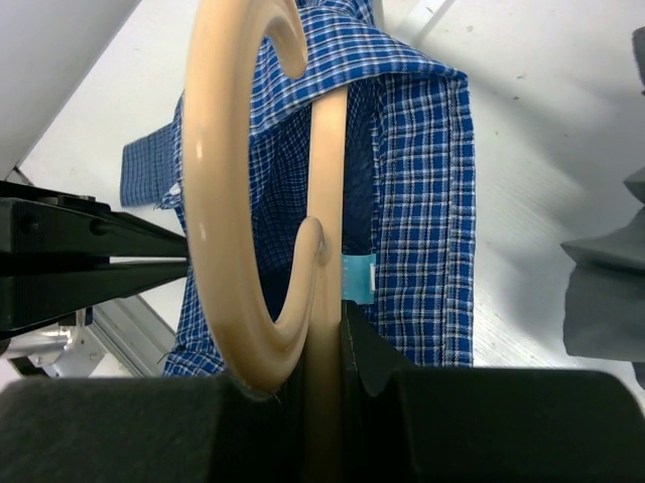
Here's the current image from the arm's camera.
Query: The spot at pixel (308, 375) vs the spot at pixel (57, 224): is the first one nearer the camera? True or false?
Result: true
Query: what's the real distance the spot at pixel (440, 128) to the spot at pixel (161, 245)
In millimeters, please.
Result: 158 millimetres
Query: Now find how far the spot at pixel (387, 366) is from the spot at pixel (372, 220). In millimeters, please.
Result: 113 millimetres
Query: Is the gap between the camera and the spot at pixel (372, 220) smaller than 270 millimetres? True or false?
Result: true
